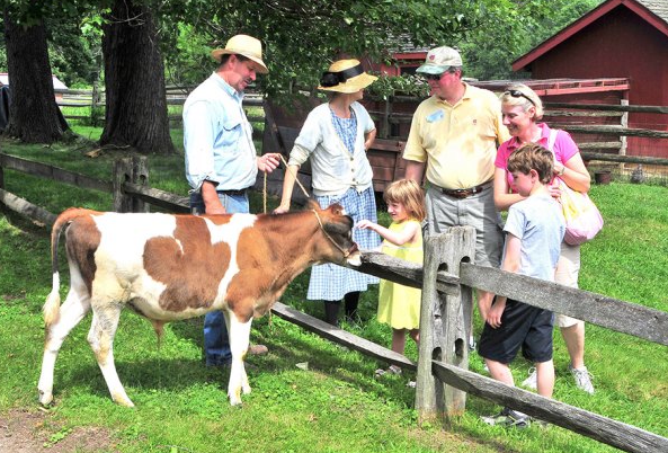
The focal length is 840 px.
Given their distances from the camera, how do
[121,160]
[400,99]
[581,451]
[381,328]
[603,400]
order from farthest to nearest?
[400,99]
[121,160]
[381,328]
[603,400]
[581,451]

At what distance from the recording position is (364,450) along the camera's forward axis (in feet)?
14.9

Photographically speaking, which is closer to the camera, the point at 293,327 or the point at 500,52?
the point at 293,327

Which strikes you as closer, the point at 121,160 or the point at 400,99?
the point at 121,160

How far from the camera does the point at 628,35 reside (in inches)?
783

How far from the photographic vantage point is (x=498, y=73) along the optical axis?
5035 centimetres

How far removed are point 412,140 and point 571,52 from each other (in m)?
16.7

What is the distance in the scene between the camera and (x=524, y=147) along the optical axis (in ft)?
15.8

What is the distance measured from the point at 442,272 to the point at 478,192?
3.53ft

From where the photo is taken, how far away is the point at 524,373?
6152 millimetres

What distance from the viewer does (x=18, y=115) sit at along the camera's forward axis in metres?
18.4

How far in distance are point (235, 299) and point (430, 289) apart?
1162 millimetres

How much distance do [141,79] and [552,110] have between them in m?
8.12

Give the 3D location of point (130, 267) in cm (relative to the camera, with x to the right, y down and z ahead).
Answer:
(-117, 24, 482)

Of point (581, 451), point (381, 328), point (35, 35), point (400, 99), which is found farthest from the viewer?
point (35, 35)

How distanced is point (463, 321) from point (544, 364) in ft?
1.77

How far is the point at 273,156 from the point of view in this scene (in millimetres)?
5659

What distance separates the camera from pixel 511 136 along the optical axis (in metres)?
5.58

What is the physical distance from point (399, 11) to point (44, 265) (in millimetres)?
4433

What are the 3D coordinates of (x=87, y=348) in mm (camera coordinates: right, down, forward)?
(-1778, 881, 6069)

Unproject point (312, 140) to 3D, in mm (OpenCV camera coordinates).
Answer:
(-158, -635, 6200)

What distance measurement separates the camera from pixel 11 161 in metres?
10.9
